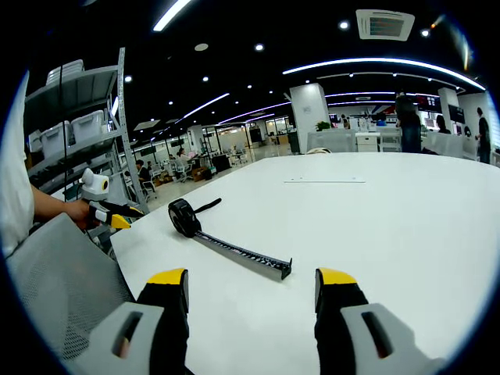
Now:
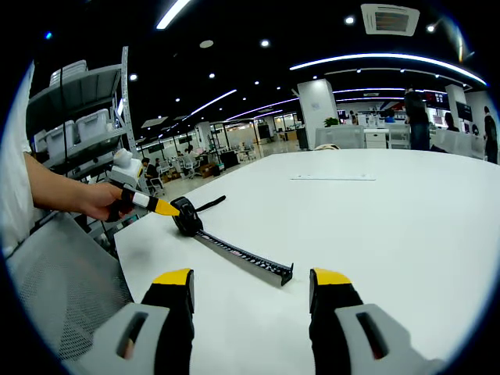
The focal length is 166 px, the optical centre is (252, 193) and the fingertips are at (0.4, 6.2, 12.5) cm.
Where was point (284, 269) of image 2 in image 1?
[283, 264]
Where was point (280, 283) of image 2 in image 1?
[280, 277]
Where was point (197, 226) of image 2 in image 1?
[195, 227]
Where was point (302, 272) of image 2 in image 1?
[301, 266]
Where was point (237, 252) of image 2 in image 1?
[237, 251]
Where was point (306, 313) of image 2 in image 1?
[311, 312]
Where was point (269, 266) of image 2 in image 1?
[269, 261]
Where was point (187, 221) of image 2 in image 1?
[186, 222]
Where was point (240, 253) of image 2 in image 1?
[240, 251]
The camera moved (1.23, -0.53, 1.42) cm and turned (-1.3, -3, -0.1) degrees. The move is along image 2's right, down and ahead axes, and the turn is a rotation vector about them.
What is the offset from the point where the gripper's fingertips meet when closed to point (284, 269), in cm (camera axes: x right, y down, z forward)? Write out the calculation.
In image 1: (283, 264)
Lens distortion: small
Without the rotation = (283, 264) rotated by (1.3, 3, 0.1) degrees = (292, 260)
Shift in y = 260 - 269 = -9 px, too small to triangulate
Estimated depth ~ 19.3 cm
Right of the camera ~ 4.1 cm
Down from the camera ~ 9.7 cm
From the fingertips = (right, down, depth) - fingertips = (4.1, 9.7, 19.3) - (0.4, 6.2, 12.5) = (3.7, 3.5, 6.8) cm
Between the fingers? no
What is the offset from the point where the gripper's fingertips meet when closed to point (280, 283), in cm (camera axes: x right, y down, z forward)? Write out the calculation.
In image 1: (280, 277)
Lens distortion: too large to triangulate
Estimated depth ~ 18.1 cm
Right of the camera ~ 3.5 cm
Down from the camera ~ 11.0 cm
From the fingertips = (right, down, depth) - fingertips = (3.5, 11.0, 18.1) - (0.4, 6.2, 12.5) = (3.1, 4.8, 5.6) cm
Between the fingers? no
